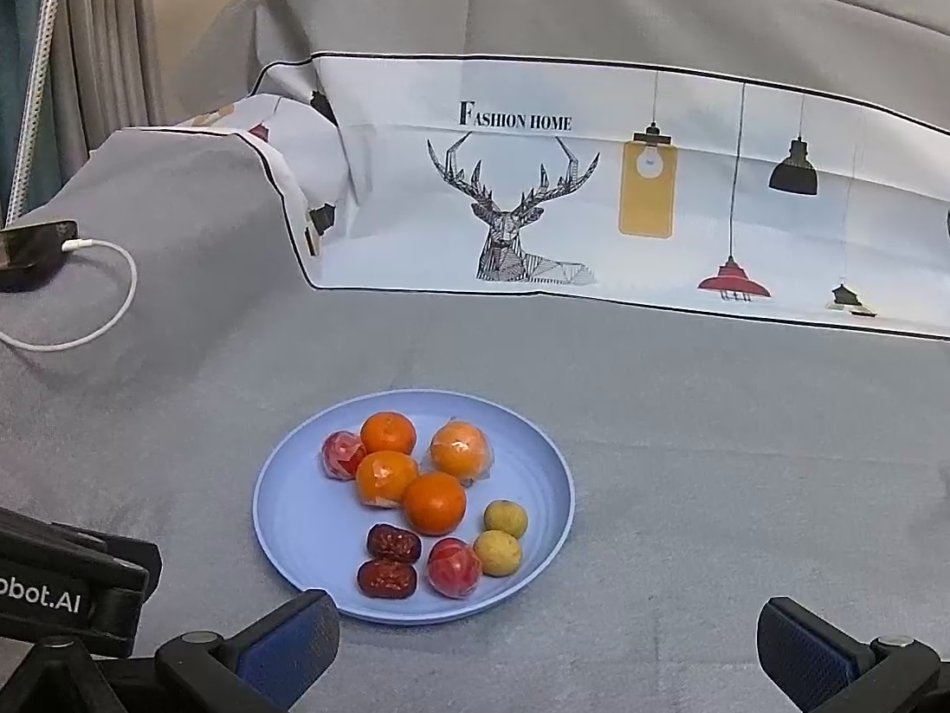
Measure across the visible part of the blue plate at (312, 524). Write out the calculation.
Physical size ~ 19.8 cm
Opposite edges: (253, 506), (573, 506)
Size in the image = 573 - 253 = 320 px
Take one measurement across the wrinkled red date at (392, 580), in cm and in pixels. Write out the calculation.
Physical size ~ 3.5 cm
Opposite edges: (356, 576), (417, 583)
Size in the image = sqrt((417 - 356)**2 + (583 - 576)**2) = 61 px
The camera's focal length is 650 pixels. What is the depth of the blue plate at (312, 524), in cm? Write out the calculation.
Depth = focal length * physical size / size in the image = 650 * 19.8 / 320 = 40.2 cm
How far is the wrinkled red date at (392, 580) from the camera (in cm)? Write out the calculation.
Depth = focal length * physical size / size in the image = 650 * 3.5 / 61 = 37.3 cm
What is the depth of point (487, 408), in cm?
45.9
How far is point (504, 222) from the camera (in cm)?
69.6
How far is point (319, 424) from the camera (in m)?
0.43
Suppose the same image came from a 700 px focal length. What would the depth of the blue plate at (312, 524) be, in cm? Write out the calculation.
Depth = focal length * physical size / size in the image = 700 * 19.8 / 320 = 43.3 cm
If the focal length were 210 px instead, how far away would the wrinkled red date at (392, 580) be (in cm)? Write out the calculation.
Depth = focal length * physical size / size in the image = 210 * 3.5 / 61 = 12.0 cm
